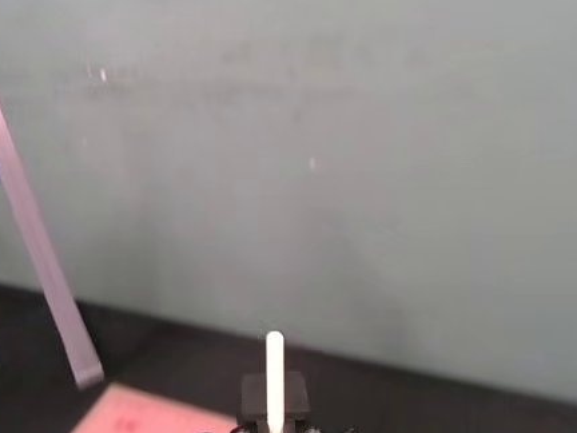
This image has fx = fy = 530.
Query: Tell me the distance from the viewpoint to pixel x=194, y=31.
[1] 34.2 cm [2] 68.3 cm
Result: 2
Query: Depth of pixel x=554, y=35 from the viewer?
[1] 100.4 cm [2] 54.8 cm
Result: 2
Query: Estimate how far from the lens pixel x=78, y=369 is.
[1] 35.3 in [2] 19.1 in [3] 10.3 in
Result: 2
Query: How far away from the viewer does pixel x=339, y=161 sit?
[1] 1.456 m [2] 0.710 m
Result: 2
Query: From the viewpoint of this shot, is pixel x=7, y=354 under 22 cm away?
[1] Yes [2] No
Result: 2
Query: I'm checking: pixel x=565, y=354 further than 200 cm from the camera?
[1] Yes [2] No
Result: 2
